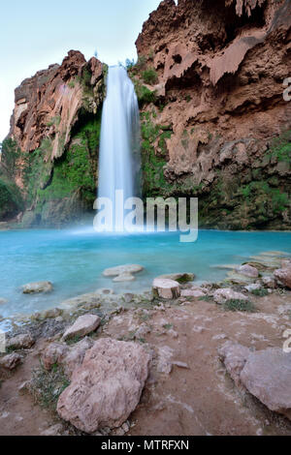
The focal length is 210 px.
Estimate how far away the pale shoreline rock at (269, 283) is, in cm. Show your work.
Opposite edges: (262, 282), (275, 282)
Actual size ≈ 20.5 cm
Size in pixels = 275 - 262 = 13 px
Depth = focal length * actual size / size in pixels = 210 * 20.5 / 13 = 331.2 cm
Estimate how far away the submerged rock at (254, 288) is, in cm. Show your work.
Opposite edges: (245, 289), (261, 284)
Actual size ≈ 24.6 cm
Size in pixels = sqrt((261 - 245)^2 + (289 - 284)^2) = 17 px
Depth = focal length * actual size / size in pixels = 210 * 24.6 / 17 = 303.9 cm
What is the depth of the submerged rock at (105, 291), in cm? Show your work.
Opposite edges: (96, 292), (113, 291)
Actual size ≈ 28.7 cm
Size in pixels = sqrt((113 - 96)^2 + (292 - 291)^2) = 17 px
Depth = focal length * actual size / size in pixels = 210 * 28.7 / 17 = 354.5 cm
